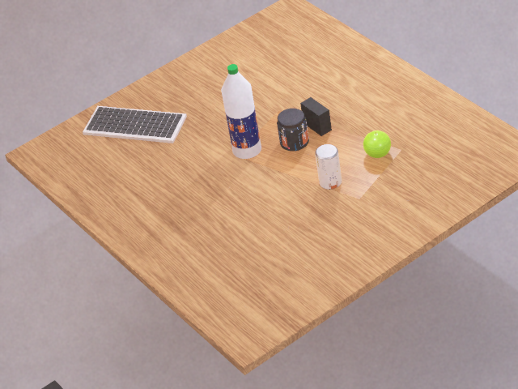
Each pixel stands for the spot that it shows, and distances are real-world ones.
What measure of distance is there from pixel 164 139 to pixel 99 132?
21.9 centimetres

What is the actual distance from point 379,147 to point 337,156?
0.153 meters

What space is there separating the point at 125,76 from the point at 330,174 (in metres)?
1.829

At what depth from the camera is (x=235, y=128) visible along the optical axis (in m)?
4.441

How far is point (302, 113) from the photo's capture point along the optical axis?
14.680 feet

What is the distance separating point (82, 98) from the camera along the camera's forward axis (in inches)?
231.39

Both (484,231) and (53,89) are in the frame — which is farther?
(53,89)

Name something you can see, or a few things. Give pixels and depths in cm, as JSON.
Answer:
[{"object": "jar", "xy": [292, 130], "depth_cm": 445.0}, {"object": "box", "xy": [316, 116], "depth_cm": 450.2}]

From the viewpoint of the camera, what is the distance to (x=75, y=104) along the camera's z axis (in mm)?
5856

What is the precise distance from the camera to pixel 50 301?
5062 mm

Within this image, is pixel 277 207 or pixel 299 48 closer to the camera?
pixel 277 207

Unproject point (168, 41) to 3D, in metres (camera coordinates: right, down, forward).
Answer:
(-0.364, -0.615, 6.084)

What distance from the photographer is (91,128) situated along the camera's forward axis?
4.693 meters

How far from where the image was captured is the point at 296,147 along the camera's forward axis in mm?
4492

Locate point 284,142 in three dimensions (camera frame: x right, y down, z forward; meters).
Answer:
(0.076, -0.155, 4.491)

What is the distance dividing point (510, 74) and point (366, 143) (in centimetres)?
142.3

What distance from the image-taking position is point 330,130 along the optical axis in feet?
14.952

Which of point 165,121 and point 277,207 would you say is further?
point 165,121
